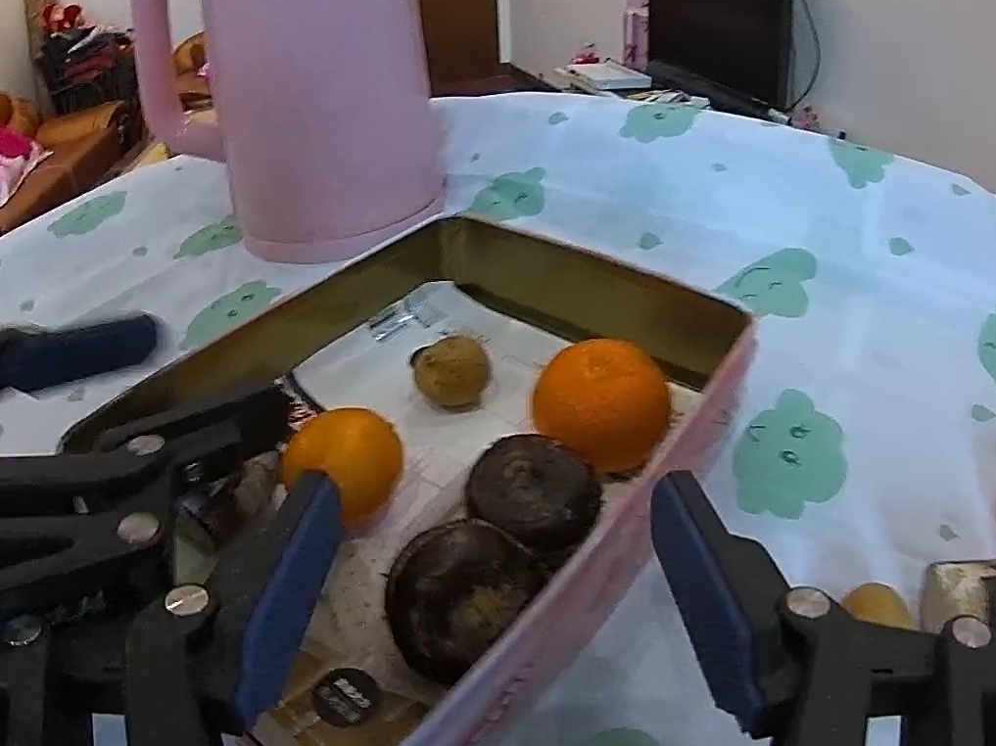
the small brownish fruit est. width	1.2 in.
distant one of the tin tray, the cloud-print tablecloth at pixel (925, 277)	The cloud-print tablecloth.
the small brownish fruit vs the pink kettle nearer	The small brownish fruit.
